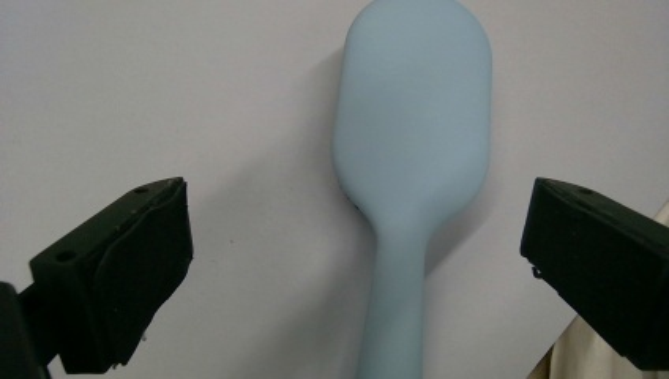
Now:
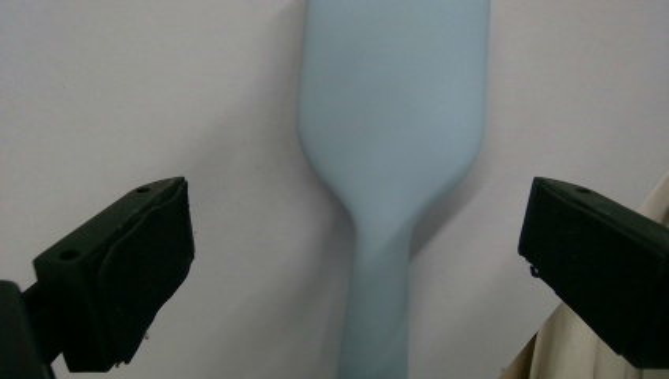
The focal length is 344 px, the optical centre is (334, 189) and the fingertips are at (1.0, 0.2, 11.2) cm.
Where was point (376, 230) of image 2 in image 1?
[396, 235]
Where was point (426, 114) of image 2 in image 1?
[440, 140]
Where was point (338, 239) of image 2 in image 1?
[361, 256]
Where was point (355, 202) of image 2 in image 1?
[379, 213]
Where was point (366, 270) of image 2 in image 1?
[386, 272]
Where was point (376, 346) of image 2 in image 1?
[394, 346]
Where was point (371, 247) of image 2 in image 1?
[391, 250]
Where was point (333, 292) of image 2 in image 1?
[354, 302]
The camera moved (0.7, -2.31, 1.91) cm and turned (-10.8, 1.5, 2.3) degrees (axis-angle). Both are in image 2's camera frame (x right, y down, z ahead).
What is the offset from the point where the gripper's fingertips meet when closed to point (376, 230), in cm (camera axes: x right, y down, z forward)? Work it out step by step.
In image 1: (396, 235)
Lens distortion: small
Without the rotation = (396, 235) rotated by (10.8, -1.5, -2.3) degrees = (387, 168)
Disparity in y = 168 − 230 = -62 px
Pixels from centre = 168 − 189 = -21 px
Depth = (focal length × move down − pixels from centre × move ahead) / disparity = (344 × (-2.31) − (-21) × 1.91) / (-62) = (-794.64 − (-40.11)) / (-62) = -754.53 / (-62) = 12.2 cm
Right of the camera = (x − centre x) × depth / focal length = (376 − 334) × 12.2 / 344 = 1.5 cm
Down from the camera = (y − centre y) × depth / focal length = (230 − 189) × 12.2 / 344 = 1.5 cm
From the fingertips = (right, down, depth) − fingertips = (1.5, 1.5, 12.2) − (1.0, 0.2, 11.2) = (0.5, 1.3, 1.0) cm
Between the fingers? maybe
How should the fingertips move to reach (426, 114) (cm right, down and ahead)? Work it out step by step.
In image 1: (440, 140)
Lens distortion: small
Without the rotation = (440, 140) rotated by (10.8, -1.5, -2.3) degrees = (431, 68)
Disparity in y = 68 − 114 = -46 px
Pixels from centre = 68 − 189 = -121 px
Depth = (focal length × move down − pixels from centre × move ahead) / disparity = (344 × (-2.31) − (-121) × 1.91) / (-46) = (-794.64 − (-231.11)) / (-46) = -563.53 / (-46) = 12.3 cm
Right of the camera = (x − centre x) × depth / focal length = (426 − 334) × 12.3 / 344 = 3.3 cm
Down from the camera = (y − centre y) × depth / focal length = (114 − 189) × 12.3 / 344 = -2.7 cm
From the fingertips = (right, down, depth) − fingertips = (3.3, -2.7, 12.3) − (1.0, 0.2, 11.2) = (2.3, -2.9, 1.1) cm
Between the fingers? no
